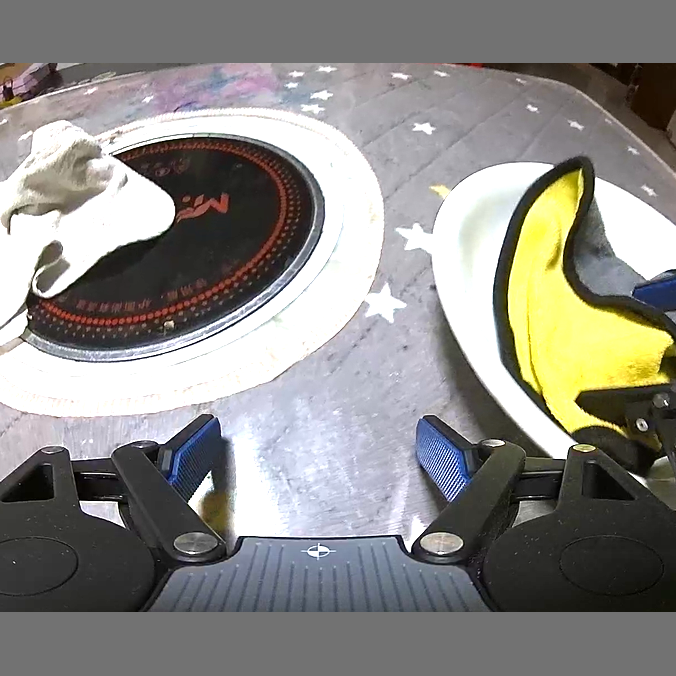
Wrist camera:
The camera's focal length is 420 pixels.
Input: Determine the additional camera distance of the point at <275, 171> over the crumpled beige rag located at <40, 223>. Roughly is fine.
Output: around 7cm
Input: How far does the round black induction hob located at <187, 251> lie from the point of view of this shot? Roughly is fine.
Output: around 24cm
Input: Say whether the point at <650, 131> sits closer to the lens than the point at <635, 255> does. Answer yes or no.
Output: no
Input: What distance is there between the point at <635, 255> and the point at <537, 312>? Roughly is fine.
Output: around 13cm
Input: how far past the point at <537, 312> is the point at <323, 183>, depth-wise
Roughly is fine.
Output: around 9cm
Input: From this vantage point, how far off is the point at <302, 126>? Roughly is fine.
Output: around 33cm
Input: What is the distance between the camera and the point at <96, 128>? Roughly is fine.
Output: around 34cm
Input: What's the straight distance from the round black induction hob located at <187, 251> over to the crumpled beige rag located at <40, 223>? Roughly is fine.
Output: around 11cm
